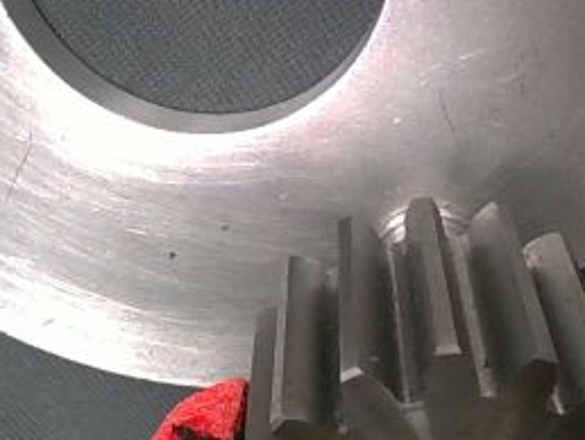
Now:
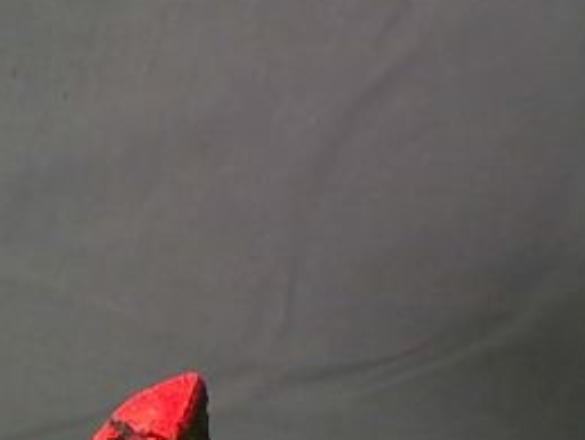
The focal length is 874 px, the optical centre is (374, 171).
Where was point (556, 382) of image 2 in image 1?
out of view
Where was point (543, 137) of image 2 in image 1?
out of view
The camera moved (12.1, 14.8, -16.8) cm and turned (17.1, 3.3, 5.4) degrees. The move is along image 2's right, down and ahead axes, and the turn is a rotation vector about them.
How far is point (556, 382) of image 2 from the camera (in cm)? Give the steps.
Same point in image 1: out of view, so can't triangulate
Depth: about 32.4 cm
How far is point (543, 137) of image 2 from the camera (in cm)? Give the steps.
Same point in image 1: out of view, so can't triangulate
Depth: about 30.9 cm
